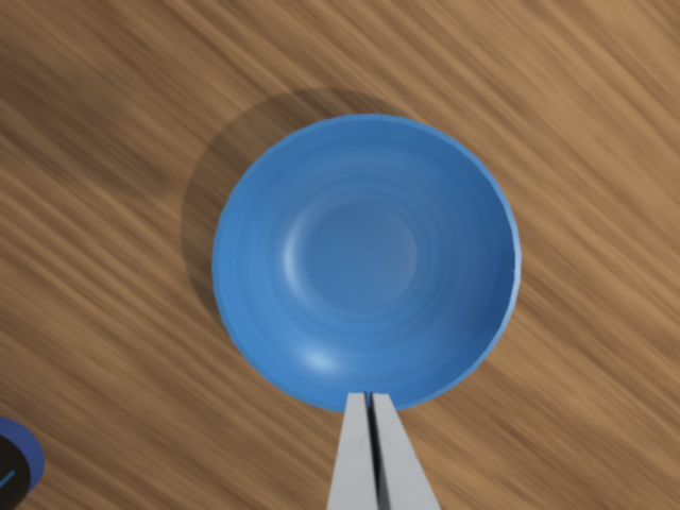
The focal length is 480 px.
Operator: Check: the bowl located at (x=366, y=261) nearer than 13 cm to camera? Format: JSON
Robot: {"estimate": false}
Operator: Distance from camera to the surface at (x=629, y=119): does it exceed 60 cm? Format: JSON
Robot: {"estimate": false}
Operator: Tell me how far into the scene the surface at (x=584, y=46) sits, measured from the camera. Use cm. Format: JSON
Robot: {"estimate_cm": 27.4}
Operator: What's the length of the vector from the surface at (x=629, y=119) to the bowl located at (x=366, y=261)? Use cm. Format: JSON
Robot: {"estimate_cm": 17.7}
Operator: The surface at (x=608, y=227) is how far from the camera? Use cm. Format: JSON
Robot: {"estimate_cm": 29.6}
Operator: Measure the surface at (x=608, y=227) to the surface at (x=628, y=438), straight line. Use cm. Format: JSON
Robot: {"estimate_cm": 14.9}
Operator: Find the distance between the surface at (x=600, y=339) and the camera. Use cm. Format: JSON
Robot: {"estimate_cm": 31.2}
